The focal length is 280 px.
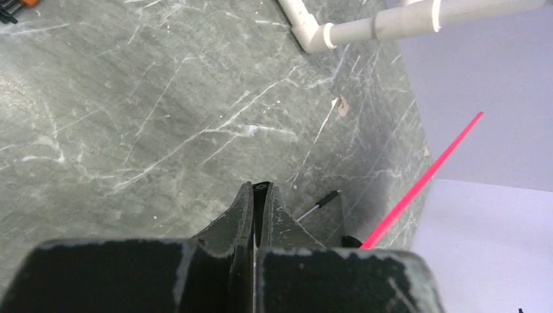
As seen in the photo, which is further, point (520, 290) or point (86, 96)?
point (520, 290)

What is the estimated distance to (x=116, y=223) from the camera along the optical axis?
9.72 inches

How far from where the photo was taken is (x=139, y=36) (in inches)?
9.72

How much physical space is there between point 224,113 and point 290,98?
11.6 cm

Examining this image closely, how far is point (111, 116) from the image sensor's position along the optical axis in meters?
0.24

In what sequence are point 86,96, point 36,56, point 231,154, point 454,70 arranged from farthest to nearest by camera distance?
1. point 454,70
2. point 231,154
3. point 86,96
4. point 36,56

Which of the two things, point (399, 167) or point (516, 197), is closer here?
point (399, 167)

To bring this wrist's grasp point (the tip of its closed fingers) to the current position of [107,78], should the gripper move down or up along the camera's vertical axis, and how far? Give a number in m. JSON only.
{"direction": "up", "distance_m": 0.084}

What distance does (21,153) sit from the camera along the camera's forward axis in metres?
0.20

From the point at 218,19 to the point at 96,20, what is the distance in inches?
4.76

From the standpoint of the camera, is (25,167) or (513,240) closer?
(25,167)

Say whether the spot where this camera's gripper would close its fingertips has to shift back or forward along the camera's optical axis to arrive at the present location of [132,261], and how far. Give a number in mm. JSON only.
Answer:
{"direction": "back", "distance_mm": 116}

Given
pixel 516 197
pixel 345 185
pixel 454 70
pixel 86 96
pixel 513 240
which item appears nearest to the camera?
pixel 86 96

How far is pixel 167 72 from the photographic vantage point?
0.27m

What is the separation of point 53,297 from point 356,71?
1.802 feet

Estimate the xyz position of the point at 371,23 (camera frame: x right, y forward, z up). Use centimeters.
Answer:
(11.0, 32.0, 15.5)

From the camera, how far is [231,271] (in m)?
0.05

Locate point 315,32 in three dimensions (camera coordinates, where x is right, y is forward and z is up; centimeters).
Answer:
(5.2, 37.0, 16.5)

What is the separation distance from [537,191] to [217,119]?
38.24 inches

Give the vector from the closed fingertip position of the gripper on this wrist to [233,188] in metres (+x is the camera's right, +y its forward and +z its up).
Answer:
(-0.044, 0.189, -0.018)

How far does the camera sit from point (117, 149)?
0.24 metres

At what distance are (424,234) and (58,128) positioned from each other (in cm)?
97.4

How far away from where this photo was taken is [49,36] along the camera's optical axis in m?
0.20

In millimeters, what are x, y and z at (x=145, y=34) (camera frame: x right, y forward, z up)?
(-117, 250, 111)

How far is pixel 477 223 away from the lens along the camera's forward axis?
2.745 feet

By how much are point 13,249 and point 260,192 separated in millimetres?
200

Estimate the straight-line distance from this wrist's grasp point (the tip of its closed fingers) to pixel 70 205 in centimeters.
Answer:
17.4
